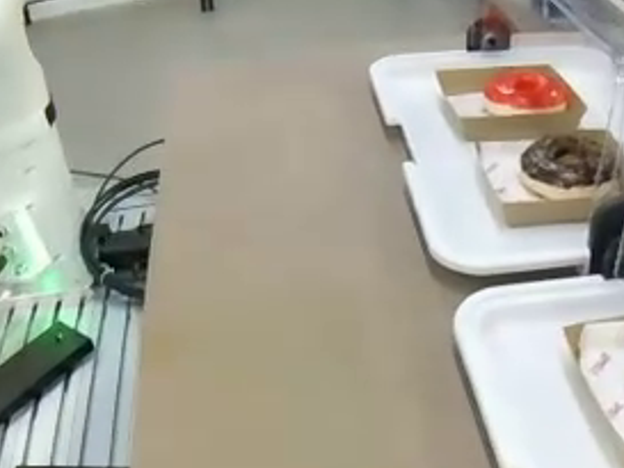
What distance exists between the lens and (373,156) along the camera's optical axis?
2.824 feet

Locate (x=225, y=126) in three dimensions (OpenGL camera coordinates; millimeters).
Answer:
(-101, 125, -954)

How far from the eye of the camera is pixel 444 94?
36.96 inches

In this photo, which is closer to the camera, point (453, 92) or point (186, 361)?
point (186, 361)

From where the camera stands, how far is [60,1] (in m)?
4.031

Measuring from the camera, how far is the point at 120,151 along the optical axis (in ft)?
8.965

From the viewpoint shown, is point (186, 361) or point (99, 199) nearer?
point (186, 361)

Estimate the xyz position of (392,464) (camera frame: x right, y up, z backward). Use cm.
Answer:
(5.1, -14.9, -52.1)

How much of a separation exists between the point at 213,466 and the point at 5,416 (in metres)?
0.359

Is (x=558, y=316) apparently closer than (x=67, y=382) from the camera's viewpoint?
Yes

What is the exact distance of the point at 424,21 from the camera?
3.509 metres

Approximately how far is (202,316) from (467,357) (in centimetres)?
22.5

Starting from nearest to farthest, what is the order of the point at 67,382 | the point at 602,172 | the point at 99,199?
the point at 602,172 → the point at 67,382 → the point at 99,199

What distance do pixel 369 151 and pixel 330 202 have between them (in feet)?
0.336

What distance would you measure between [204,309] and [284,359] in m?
0.095

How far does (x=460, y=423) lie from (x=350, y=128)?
1.468ft

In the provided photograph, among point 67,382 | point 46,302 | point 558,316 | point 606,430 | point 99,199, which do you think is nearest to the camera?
point 606,430

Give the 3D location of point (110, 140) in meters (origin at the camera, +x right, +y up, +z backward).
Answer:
(-0.695, 0.336, -2.816)

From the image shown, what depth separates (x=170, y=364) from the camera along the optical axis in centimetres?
62.4

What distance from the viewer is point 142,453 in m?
0.550

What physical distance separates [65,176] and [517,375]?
638mm

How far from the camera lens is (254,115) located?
3.180 feet

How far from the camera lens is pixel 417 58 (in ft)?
3.319
